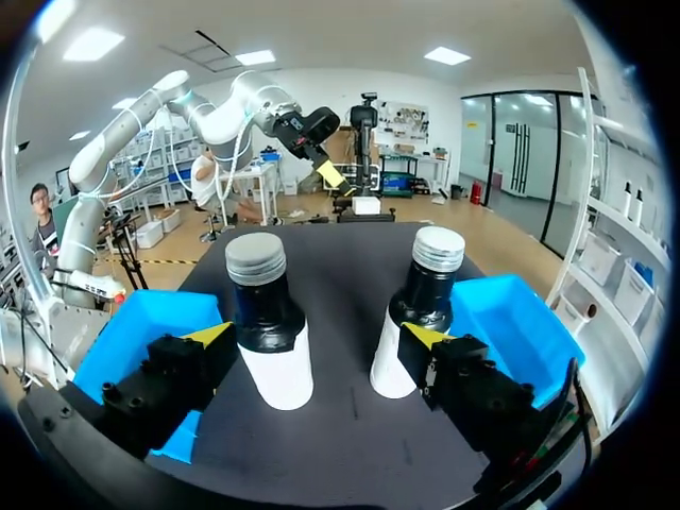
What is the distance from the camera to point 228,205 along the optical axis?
7.095 feet

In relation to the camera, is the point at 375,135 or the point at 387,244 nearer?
the point at 387,244

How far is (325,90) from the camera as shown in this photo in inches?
133.46

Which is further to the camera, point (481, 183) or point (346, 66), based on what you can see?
point (481, 183)

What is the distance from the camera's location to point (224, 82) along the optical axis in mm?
3129

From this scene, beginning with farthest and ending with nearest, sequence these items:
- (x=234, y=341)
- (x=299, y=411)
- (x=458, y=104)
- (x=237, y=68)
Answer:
(x=458, y=104), (x=237, y=68), (x=299, y=411), (x=234, y=341)

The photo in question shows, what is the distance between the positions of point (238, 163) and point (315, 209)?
2668 millimetres

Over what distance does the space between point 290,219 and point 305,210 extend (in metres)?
0.349

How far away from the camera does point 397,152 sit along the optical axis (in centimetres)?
387.3

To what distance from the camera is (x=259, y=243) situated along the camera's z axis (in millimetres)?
142

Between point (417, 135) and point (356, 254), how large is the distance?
433.6cm

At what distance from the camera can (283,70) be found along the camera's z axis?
10.343 feet

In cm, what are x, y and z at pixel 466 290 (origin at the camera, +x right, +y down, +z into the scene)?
(21.9, 6.7, 29.9)

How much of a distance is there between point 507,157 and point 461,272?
3887 millimetres

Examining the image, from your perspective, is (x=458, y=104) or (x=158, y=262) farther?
(x=458, y=104)

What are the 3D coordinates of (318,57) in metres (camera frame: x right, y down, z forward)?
(-0.151, -3.268, 2.825)

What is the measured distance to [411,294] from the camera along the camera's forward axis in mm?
167

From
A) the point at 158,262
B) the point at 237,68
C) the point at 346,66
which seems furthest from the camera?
the point at 346,66

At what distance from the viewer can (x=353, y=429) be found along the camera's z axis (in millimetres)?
183

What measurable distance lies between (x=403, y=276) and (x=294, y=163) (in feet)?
12.888

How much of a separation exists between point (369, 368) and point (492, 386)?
24.6 centimetres

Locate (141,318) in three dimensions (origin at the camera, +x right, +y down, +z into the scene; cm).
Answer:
(-31.0, 11.8, 26.7)

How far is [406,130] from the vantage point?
12.376 feet
